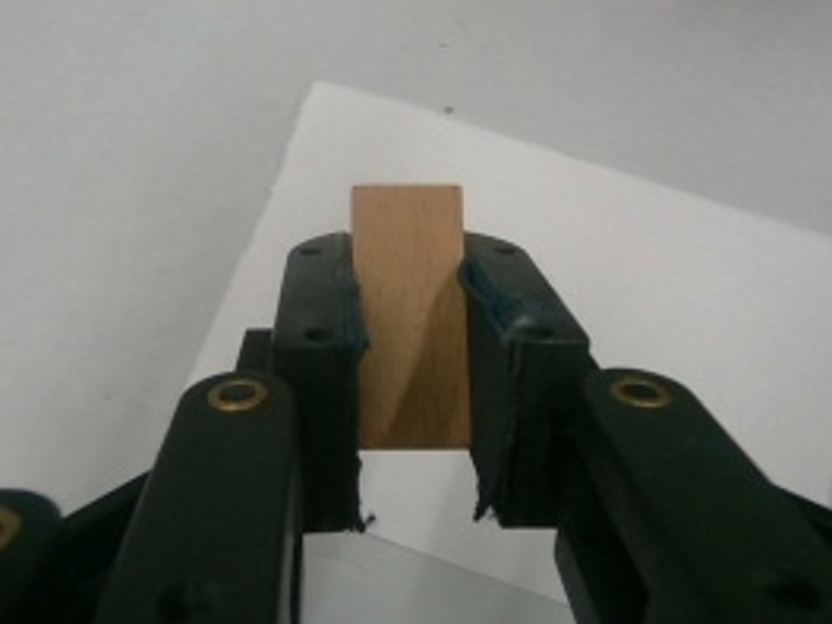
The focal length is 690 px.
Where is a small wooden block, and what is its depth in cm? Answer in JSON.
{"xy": [414, 260], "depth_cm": 10.2}
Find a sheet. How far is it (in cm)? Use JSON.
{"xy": [679, 310], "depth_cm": 16.5}
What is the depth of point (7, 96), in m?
0.187
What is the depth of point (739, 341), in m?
0.162
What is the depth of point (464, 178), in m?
0.176
